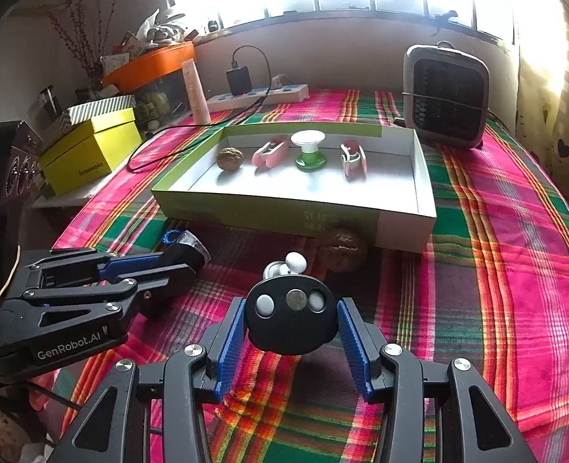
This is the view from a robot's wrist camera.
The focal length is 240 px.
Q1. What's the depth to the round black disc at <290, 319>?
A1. Around 11.1 cm.

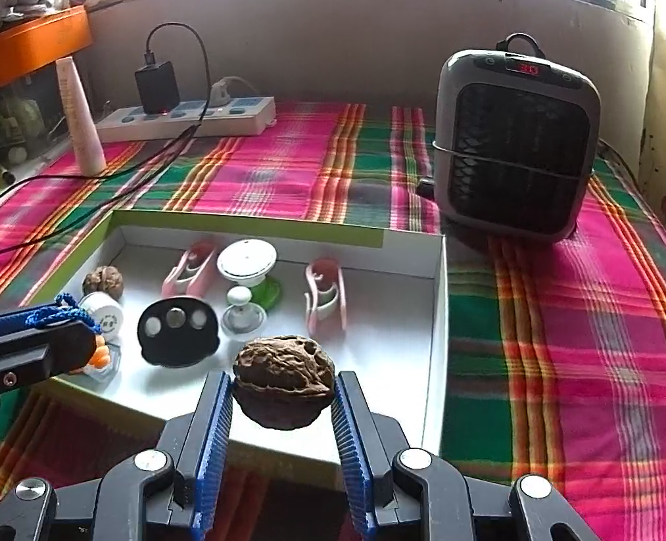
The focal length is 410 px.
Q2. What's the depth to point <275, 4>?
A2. Around 49.6 cm.

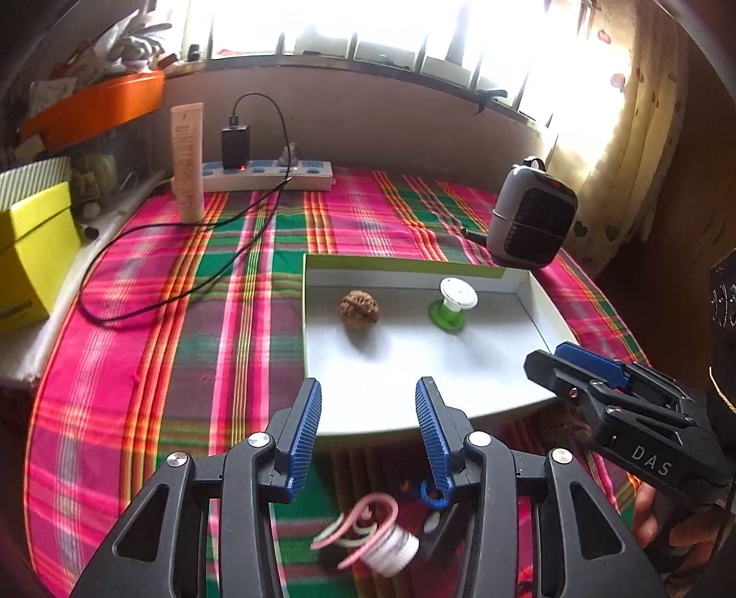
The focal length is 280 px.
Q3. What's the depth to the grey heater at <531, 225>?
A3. Around 30.5 cm.

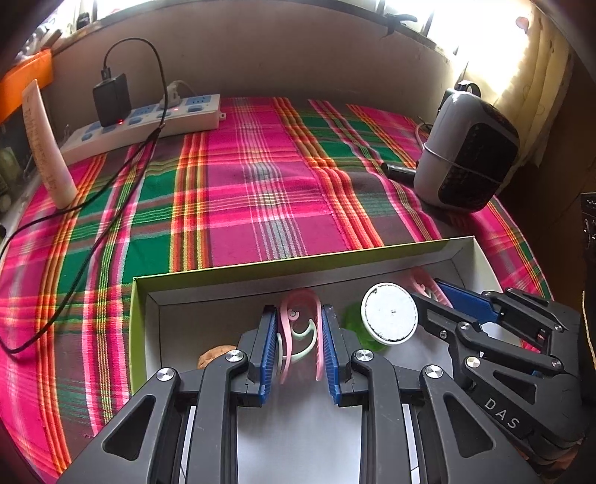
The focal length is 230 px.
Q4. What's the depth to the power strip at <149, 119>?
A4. Around 20.4 cm.

